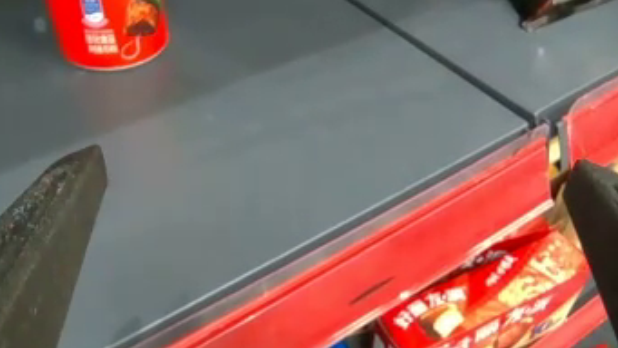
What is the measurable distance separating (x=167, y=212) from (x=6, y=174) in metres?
0.084

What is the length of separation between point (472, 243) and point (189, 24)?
219 millimetres

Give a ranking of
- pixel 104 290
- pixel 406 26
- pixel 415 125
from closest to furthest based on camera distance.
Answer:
pixel 104 290
pixel 415 125
pixel 406 26

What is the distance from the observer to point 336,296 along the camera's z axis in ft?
0.853

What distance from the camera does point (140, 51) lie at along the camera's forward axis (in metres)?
0.341

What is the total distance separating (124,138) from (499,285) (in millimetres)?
457

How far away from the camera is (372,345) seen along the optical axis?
61.8 centimetres

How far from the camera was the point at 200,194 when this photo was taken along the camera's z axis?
27.4cm

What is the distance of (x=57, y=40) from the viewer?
0.363 m

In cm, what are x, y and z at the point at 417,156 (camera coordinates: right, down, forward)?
(5.3, -0.8, 29.8)

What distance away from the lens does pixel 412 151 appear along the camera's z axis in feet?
0.983

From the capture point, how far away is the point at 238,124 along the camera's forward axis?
0.312 meters

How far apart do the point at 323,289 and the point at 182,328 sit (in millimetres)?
64

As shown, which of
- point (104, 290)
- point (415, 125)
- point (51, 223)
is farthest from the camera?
point (415, 125)

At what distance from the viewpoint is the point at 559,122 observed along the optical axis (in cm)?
32.4

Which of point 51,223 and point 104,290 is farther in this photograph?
point 104,290

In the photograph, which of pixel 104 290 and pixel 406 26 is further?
pixel 406 26

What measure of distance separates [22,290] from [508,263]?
618 millimetres

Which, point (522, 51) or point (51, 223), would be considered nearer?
point (51, 223)

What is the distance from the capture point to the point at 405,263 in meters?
0.279

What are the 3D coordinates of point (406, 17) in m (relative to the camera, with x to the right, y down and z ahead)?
(0.063, -0.102, 0.398)

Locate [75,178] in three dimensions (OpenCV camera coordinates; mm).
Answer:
(-45, 1, 113)

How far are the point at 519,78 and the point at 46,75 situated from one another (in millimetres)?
269
